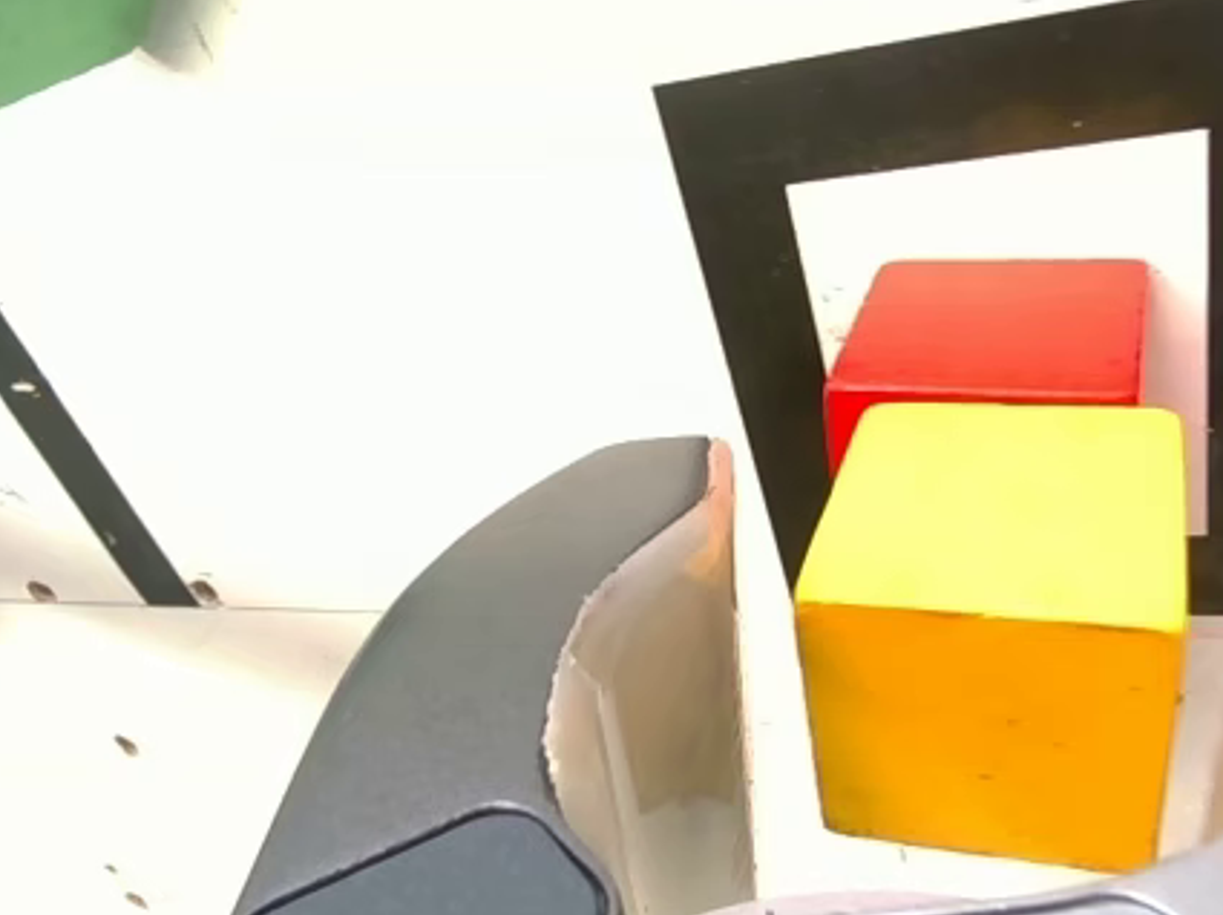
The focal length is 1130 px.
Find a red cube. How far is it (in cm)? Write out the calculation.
Position in the image: (994, 329)
Edges: (826, 376), (1151, 302)
Size in the image = sqrt((1151 - 826)^2 + (376 - 302)^2) = 333 px
Real size ≈ 4.7 cm
Depth = focal length * real size / size in the image = 1130 * 4.7 / 333 = 15.9 cm
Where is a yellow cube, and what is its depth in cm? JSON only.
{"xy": [994, 622], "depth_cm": 10.6}
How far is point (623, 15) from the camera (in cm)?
16.8
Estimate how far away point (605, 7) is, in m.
0.168
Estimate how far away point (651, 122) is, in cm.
17.7
